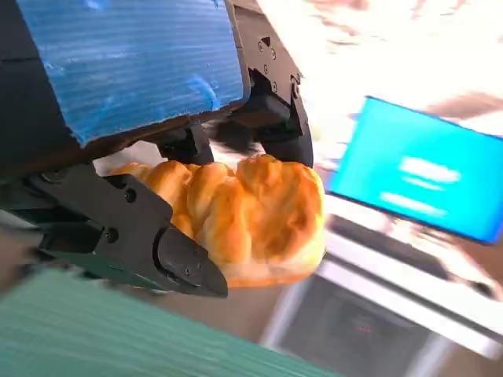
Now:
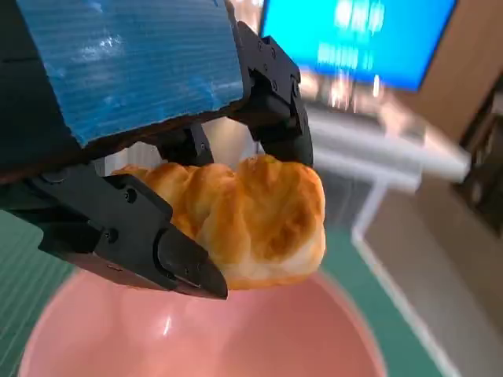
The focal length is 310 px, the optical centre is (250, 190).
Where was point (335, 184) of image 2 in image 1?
[391, 327]
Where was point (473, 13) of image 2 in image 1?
out of view
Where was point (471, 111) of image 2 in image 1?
out of view
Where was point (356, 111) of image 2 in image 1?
[419, 255]
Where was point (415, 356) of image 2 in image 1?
out of view
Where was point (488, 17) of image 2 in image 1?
out of view
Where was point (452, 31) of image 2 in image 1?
out of view
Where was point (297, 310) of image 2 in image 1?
out of view
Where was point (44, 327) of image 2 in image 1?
out of view
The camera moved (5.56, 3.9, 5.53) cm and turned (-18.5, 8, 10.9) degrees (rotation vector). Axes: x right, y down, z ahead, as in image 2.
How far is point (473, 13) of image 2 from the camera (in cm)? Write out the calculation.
In image 1: out of view, so can't triangulate
Depth ≈ 213.3 cm
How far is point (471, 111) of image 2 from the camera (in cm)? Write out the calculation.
In image 1: out of view, so can't triangulate
Depth ≈ 235.3 cm
